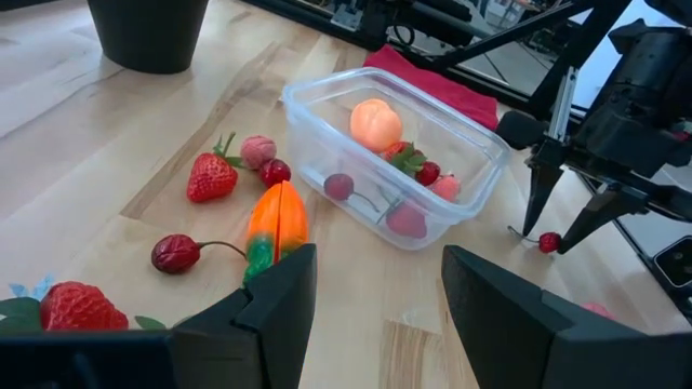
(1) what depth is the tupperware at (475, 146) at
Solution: Roughly 355 mm from the viewpoint.
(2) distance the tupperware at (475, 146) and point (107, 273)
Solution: I'd say 323 mm.
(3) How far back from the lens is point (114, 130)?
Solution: About 275 mm from the camera.
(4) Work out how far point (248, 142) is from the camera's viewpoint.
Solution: Close to 281 mm.
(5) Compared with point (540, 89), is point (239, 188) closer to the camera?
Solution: yes
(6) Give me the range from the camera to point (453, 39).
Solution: Roughly 916 mm from the viewpoint.
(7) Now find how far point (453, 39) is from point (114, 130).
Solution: Around 869 mm, point to point.
